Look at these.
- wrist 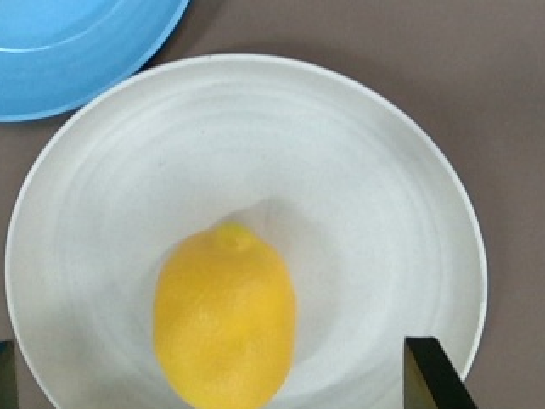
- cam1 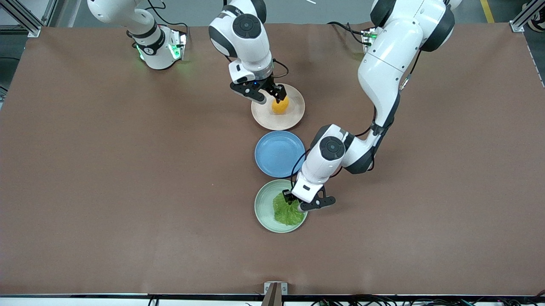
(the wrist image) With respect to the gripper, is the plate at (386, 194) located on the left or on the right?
right
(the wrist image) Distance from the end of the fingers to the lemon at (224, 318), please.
102 millimeters
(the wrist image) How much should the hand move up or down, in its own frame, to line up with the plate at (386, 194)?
up by 6 millimeters
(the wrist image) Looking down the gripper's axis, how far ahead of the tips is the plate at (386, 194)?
135 millimeters
